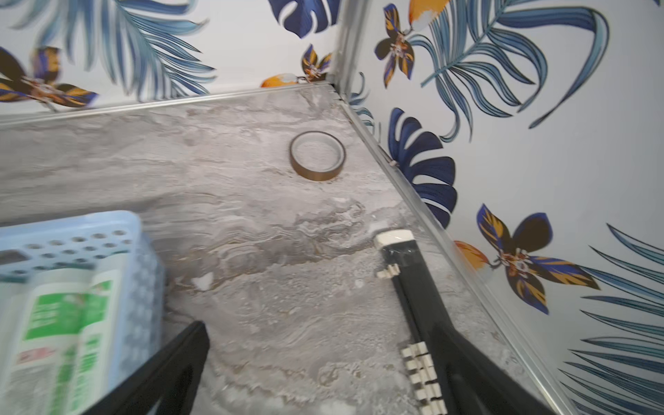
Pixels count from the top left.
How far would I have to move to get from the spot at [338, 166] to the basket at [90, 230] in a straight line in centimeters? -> Approximately 29.2 centimetres.
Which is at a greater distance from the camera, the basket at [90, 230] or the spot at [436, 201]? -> The spot at [436, 201].
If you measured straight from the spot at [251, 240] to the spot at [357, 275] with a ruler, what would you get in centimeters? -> Approximately 13.9 centimetres.
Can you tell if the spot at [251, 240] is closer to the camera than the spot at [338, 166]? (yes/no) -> Yes.
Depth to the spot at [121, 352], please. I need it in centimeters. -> Approximately 16.9 centimetres.
